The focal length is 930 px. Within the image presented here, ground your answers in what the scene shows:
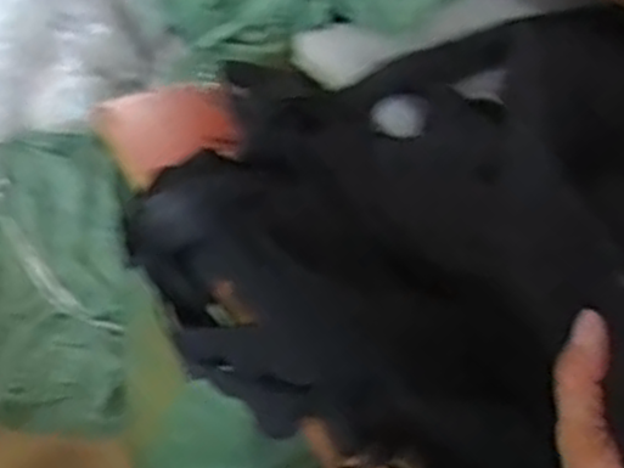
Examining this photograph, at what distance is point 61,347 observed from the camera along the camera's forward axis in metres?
1.693

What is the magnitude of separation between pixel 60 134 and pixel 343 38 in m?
0.756

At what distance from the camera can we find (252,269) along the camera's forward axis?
0.658 meters

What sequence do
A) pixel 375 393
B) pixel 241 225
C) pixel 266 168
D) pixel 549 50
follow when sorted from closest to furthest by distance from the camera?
pixel 375 393 → pixel 241 225 → pixel 266 168 → pixel 549 50

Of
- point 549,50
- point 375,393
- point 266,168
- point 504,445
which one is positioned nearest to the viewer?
point 504,445

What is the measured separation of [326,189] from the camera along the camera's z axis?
744 millimetres

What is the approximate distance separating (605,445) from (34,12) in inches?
52.16

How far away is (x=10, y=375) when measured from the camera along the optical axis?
66.91 inches

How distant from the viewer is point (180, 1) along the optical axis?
109.1 cm

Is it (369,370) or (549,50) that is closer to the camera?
(369,370)

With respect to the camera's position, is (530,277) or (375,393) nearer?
(530,277)

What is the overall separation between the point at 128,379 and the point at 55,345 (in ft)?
0.651

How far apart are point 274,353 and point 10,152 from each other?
1.063 metres

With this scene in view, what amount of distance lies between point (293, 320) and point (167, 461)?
3.478ft

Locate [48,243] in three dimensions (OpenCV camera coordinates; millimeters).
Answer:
(-464, 18, 1602)

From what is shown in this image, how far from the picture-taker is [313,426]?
2.100 feet

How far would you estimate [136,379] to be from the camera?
5.158 feet

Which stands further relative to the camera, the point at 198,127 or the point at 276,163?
the point at 198,127

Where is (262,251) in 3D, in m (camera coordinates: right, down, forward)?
(-0.036, 0.012, 0.667)

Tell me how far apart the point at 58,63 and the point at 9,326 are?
1.588ft

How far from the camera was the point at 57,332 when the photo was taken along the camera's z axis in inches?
65.80

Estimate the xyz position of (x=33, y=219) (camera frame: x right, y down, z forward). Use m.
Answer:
(-0.486, -0.024, 1.585)

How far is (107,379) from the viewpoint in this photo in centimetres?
162.9
